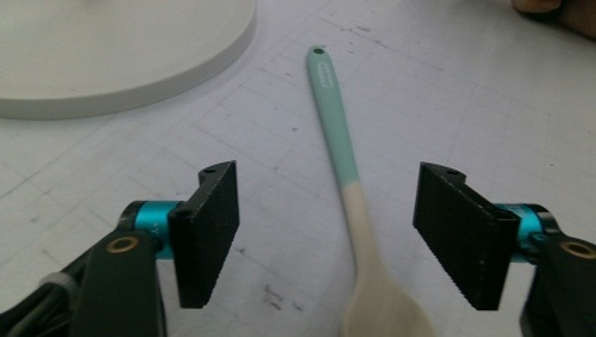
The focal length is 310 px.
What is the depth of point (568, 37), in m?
0.265
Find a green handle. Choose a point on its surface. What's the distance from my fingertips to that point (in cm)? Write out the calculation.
Where the fingertips would meet: pixel (324, 188), depth ~ 11.4 cm
Green handle: pixel (321, 72), depth ~ 18.1 cm
Ahead = object depth - fingertip depth = 18.1 - 11.4 = 6.7 cm
Right of the fingertips ~ 0.4 cm
Down from the fingertips ~ -6.5 cm
Distance = sqrt(ahead**2 + right**2 + down**2) = sqrt(6.7**2 + 0.4**2 + (-6.5)**2) = 9.3 cm
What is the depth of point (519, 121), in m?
0.188
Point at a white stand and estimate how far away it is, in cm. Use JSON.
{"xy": [100, 56], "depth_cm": 15.8}
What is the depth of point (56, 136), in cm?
14.0
